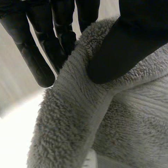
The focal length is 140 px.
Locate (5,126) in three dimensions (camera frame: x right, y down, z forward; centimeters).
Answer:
(-29.3, 15.9, 50.5)

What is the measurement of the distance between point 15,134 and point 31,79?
1.048 feet

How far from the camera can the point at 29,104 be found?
0.60 meters

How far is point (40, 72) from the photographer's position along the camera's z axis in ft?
0.42

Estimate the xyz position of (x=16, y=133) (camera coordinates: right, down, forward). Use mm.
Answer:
(-210, 156, 423)

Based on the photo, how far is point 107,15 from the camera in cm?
70.3

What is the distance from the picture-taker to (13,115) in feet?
1.87

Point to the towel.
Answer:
(128,122)

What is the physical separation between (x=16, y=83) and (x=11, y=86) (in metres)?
0.03

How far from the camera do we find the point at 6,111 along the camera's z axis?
65.6cm

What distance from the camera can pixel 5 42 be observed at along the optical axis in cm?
60.2

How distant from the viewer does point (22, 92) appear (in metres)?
0.69

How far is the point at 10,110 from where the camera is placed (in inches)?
25.09

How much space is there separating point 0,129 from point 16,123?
0.227ft
